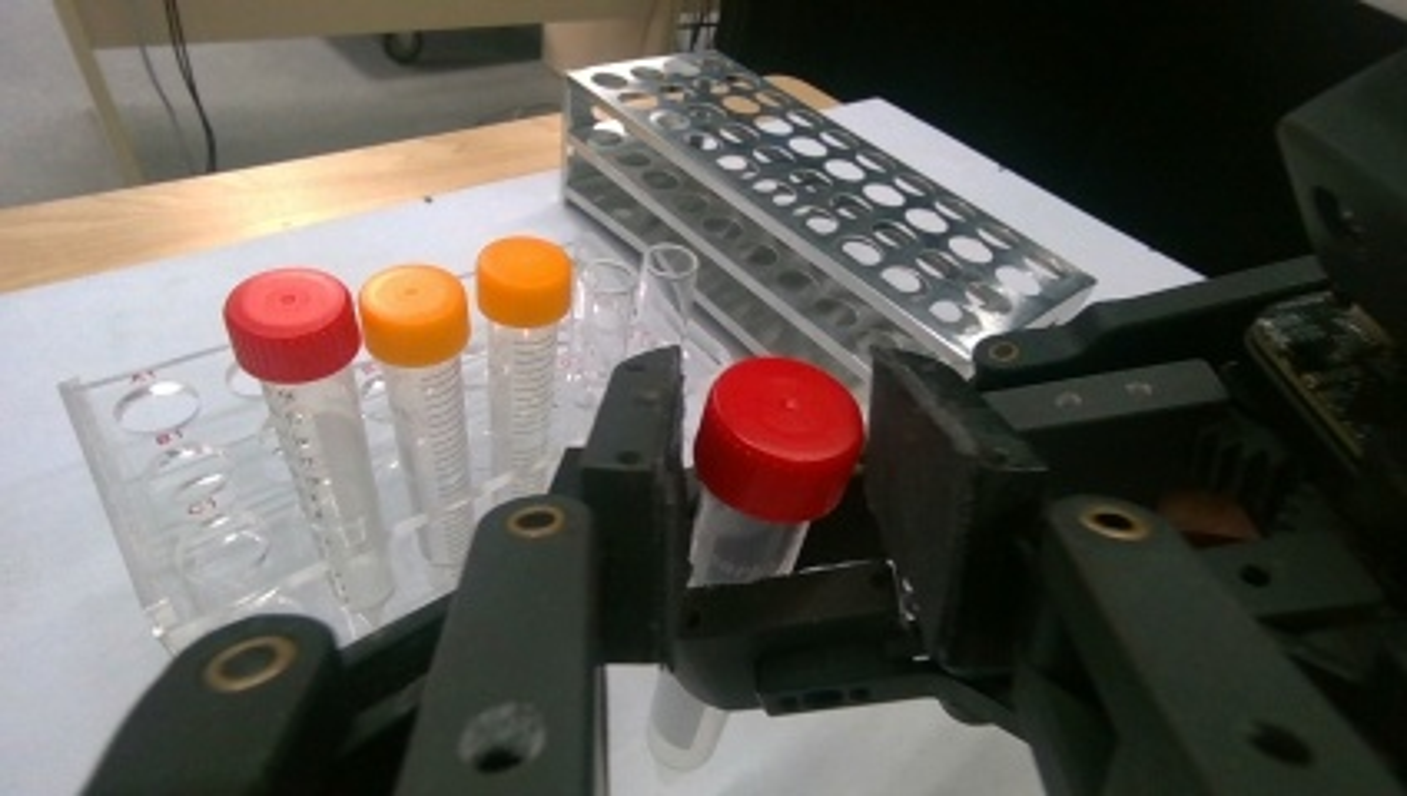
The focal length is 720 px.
3D distance between the red cap at <778, 439> and the metal perforated rack at <867, 257>: 0.193 meters
gripper opening for the orange cap at <413, 300>: 0.019 meters
range to the orange cap at <413, 300>: 0.140 meters
the red cap at <778, 439> breadth: 0.022 meters
